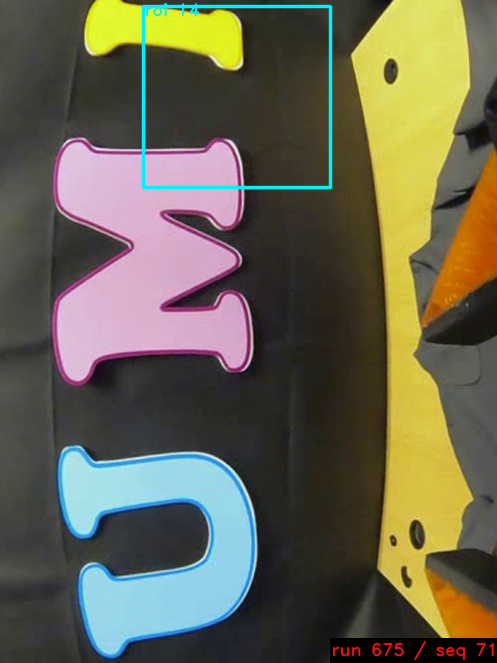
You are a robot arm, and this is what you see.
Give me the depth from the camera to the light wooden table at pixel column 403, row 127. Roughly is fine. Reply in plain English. Maybe 26 in.
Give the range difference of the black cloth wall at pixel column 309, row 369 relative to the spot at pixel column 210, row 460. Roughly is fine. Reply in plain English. It's 4 in farther away.
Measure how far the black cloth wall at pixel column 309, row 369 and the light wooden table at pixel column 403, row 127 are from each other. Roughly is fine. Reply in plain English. About 19 in, straight-line.
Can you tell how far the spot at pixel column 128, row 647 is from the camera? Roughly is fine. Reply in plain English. Depth: 20 in.
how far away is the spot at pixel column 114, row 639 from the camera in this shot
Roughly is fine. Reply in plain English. It's 19 in away.
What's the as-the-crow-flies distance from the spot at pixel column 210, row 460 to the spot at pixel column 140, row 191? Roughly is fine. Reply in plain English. Around 16 in.
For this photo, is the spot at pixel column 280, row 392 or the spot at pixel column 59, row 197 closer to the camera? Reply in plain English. Going with the spot at pixel column 59, row 197.
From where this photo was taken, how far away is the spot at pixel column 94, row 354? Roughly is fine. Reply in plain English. Estimated at 21 in.
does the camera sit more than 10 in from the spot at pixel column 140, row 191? Yes.
